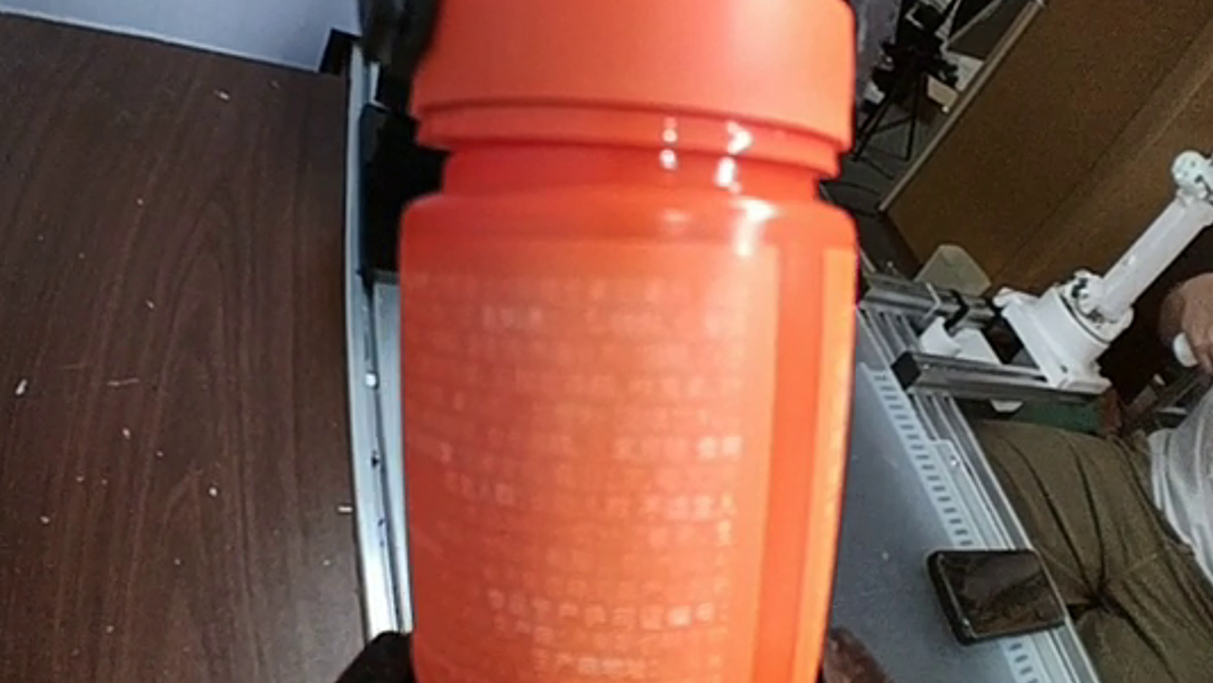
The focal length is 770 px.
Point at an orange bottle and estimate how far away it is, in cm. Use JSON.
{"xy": [631, 267], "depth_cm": 6.3}
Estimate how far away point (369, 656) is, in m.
0.085
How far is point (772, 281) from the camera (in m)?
0.066
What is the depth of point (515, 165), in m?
0.069
